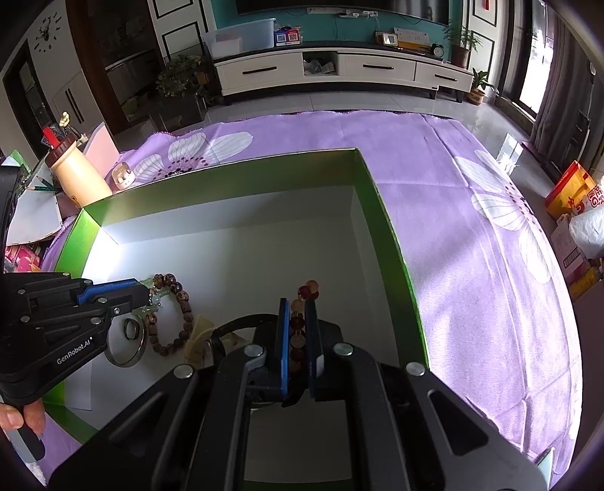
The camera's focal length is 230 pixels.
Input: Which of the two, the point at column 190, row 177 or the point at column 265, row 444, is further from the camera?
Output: the point at column 190, row 177
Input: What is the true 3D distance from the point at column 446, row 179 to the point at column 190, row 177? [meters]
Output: 0.277 m
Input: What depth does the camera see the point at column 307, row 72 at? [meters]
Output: 1.318 m
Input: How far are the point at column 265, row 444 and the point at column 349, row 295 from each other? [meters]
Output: 0.128 m
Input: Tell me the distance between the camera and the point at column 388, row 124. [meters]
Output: 0.314 m
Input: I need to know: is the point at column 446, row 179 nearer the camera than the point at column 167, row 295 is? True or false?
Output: false
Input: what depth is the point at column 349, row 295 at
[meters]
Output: 0.170 m
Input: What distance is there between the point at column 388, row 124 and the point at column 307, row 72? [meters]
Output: 1.450 m
